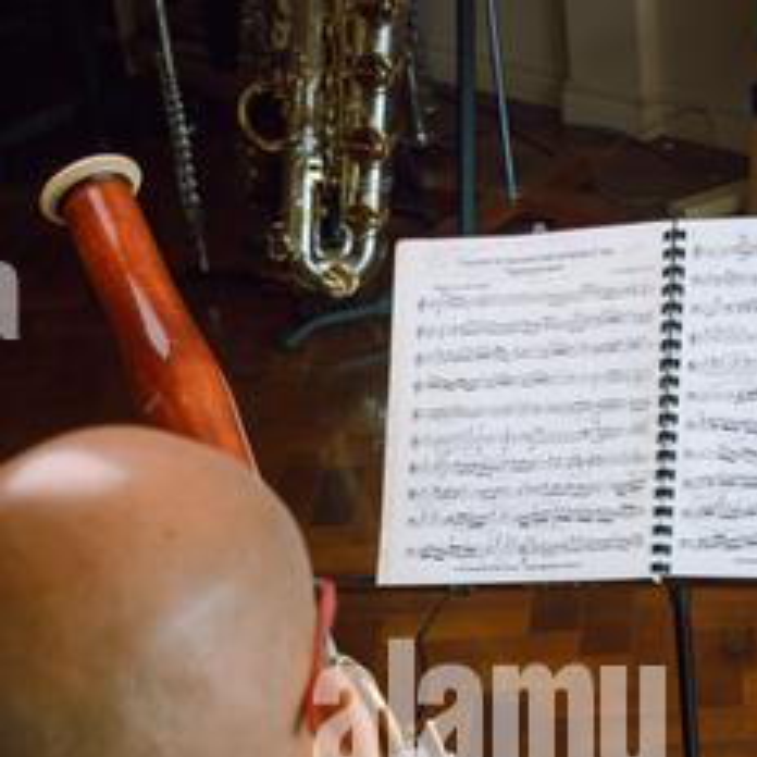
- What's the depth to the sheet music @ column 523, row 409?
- Around 2.670 metres.
